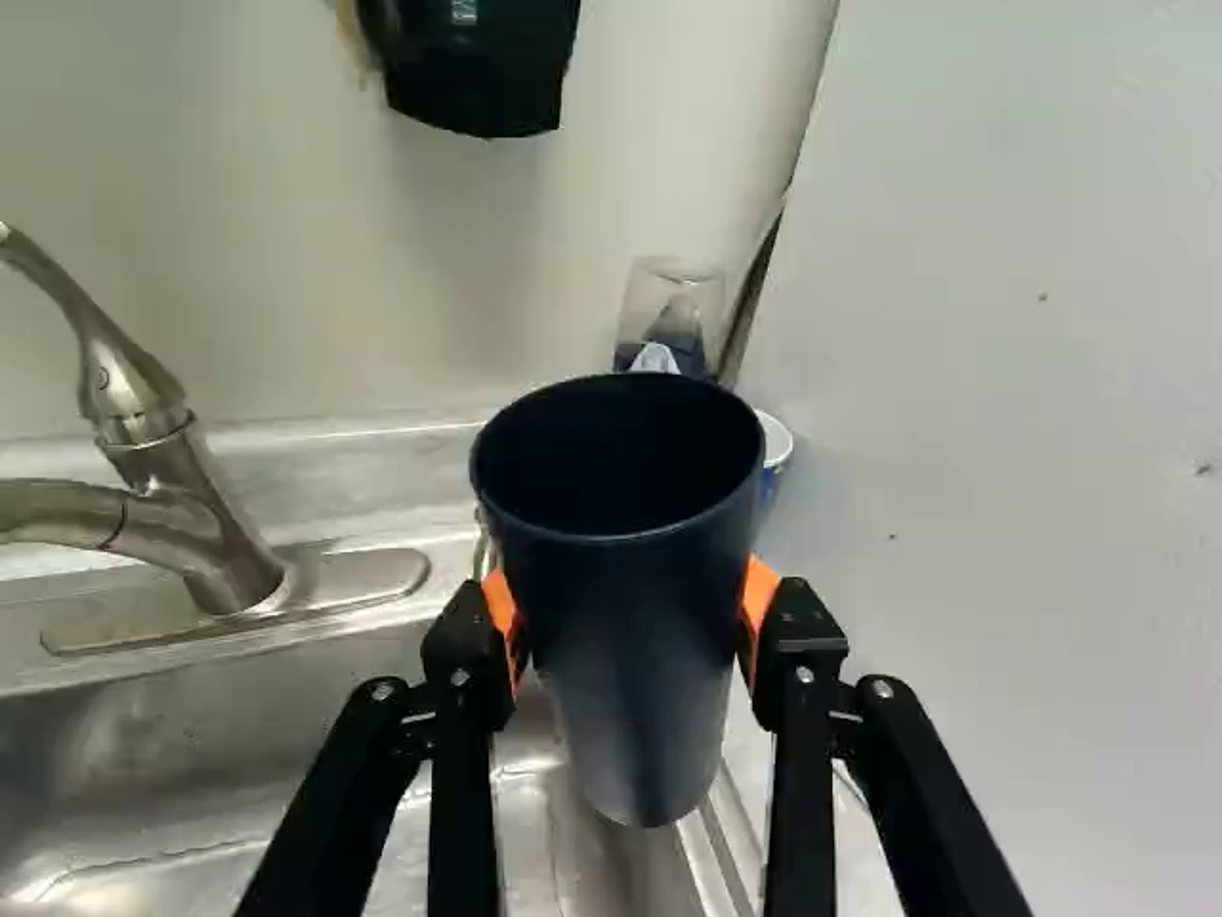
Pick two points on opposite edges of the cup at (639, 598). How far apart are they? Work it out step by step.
True size: about 5.6 cm
Edges: (508, 582), (737, 610)
Size in pixels = sqrt((737 - 508)^2 + (610 - 582)^2) = 231 px
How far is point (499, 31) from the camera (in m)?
0.21
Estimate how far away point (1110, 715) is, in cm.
17.9
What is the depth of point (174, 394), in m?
0.26
